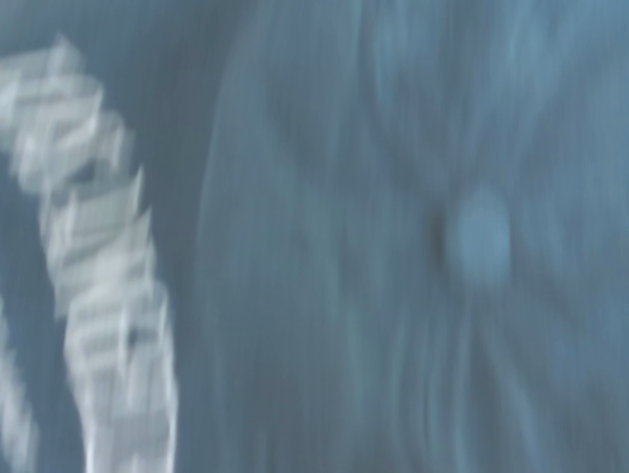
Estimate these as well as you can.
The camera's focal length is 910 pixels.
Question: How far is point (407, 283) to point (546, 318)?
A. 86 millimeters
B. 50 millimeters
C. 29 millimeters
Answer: C

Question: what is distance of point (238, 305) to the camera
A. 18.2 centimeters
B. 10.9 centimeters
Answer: A

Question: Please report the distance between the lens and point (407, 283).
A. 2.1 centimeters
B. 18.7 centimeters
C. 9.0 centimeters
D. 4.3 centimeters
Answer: B

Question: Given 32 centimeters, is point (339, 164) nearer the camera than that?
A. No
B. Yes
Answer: B

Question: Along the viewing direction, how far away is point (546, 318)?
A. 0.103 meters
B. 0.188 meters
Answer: B

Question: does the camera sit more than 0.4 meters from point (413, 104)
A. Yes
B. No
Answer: B

